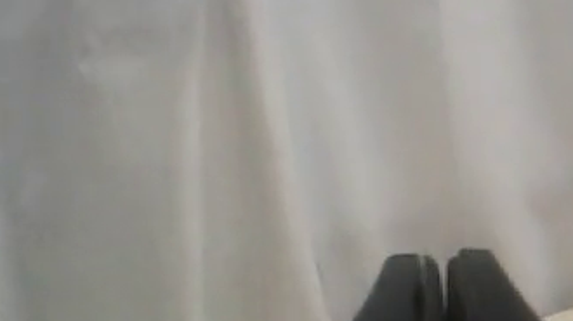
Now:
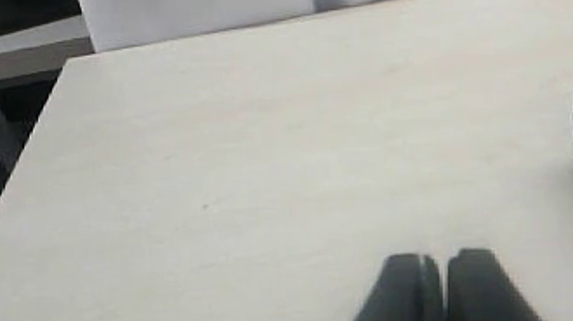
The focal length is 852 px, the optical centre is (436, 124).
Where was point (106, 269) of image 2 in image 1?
out of view
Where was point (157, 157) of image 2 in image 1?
out of view
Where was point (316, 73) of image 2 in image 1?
out of view
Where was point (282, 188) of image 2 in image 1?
out of view
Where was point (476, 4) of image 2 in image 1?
out of view
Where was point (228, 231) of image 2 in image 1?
out of view
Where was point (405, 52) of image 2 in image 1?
out of view
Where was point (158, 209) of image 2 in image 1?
out of view
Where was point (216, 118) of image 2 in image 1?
out of view
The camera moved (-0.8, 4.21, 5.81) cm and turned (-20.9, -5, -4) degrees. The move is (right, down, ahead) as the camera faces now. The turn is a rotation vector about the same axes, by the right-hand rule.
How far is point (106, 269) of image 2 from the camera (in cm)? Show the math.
Match in image 1: out of view, so can't triangulate
Estimated depth ≈ 44.8 cm
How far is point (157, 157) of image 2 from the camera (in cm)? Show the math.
Match in image 1: out of view, so can't triangulate
Estimated depth ≈ 53.7 cm
